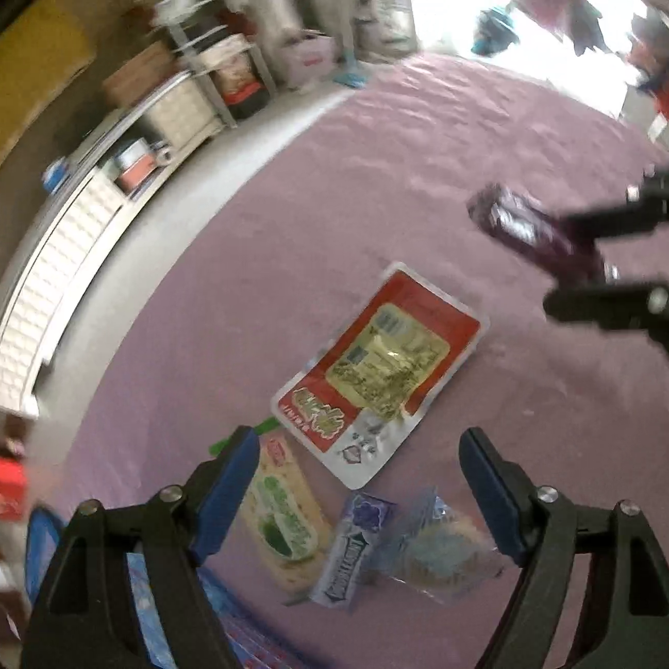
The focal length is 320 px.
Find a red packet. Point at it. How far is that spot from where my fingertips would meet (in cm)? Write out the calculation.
Where the fingertips would meet: at (356, 426), depth ≈ 13.1 cm
Red packet: at (359, 400), depth ≈ 20.4 cm
Forward = object depth − fingertip depth = 20.4 − 13.1 = 7.3 cm
Right of the fingertips ≈ 0.2 cm
Down from the fingertips ≈ 0.2 cm
Distance = √(forward² + right² + down²) = √(7.3² + 0.2² + 0.2²) = 7.3 cm
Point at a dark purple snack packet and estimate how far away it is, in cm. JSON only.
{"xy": [502, 214], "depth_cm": 11.7}
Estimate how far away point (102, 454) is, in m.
0.237
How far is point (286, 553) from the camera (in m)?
0.169
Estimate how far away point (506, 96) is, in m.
0.288
